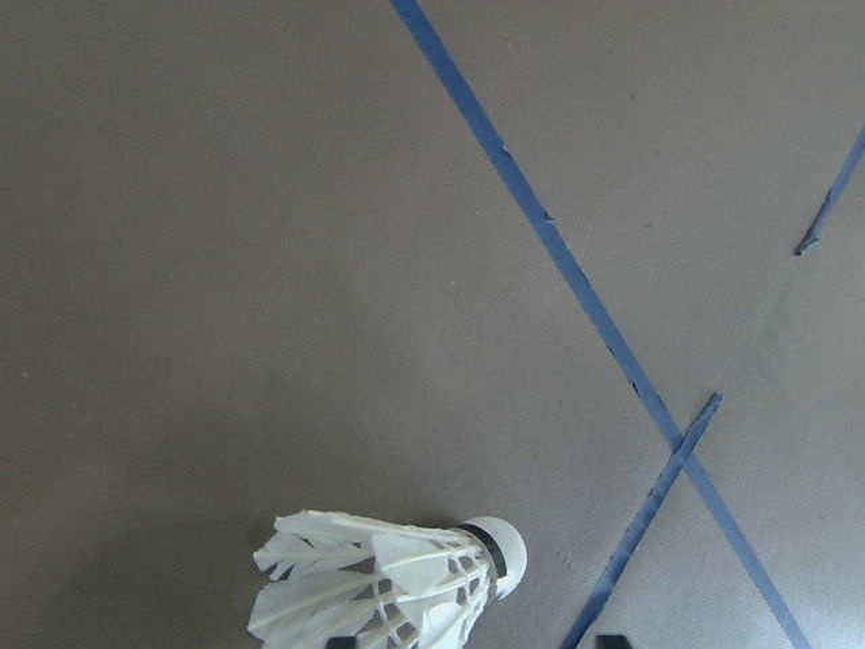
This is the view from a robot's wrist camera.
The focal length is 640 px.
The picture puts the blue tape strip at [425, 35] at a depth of 22.6 centimetres.
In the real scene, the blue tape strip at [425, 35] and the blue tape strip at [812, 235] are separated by 27.6 centimetres, point to point.
